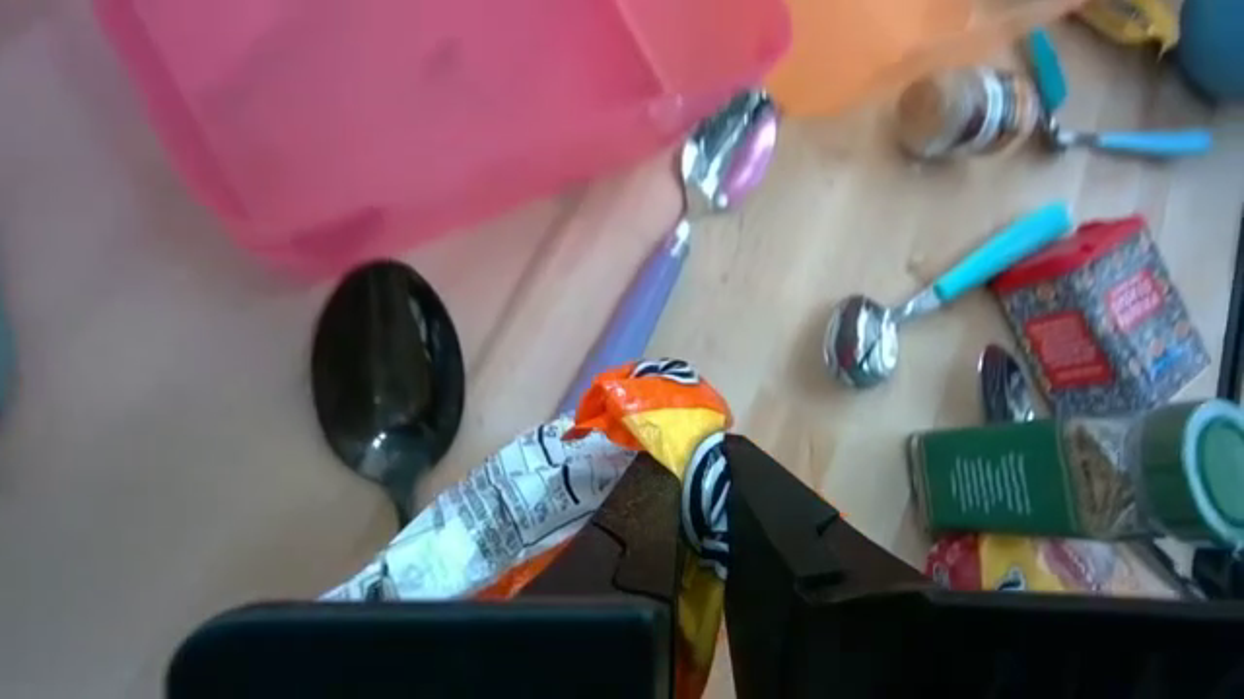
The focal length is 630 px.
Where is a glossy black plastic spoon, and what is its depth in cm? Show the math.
Location: (385, 352)
Edge pixels: (387, 261), (387, 494)
Size in pixels = 494 - 261 = 233 px
Real size ≈ 7.3 cm
Depth = focal length * real size / size in pixels = 630 * 7.3 / 233 = 19.7 cm
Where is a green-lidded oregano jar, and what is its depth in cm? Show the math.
Location: (1124, 476)
Edge pixels: (1076, 418), (1076, 536)
Size in pixels = 536 - 418 = 118 px
Real size ≈ 4.1 cm
Depth = focal length * real size / size in pixels = 630 * 4.1 / 118 = 21.9 cm
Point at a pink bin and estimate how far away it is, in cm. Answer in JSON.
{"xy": [370, 119], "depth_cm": 21.9}
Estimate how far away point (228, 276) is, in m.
0.194
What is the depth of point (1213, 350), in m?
0.381
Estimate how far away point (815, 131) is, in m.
0.296
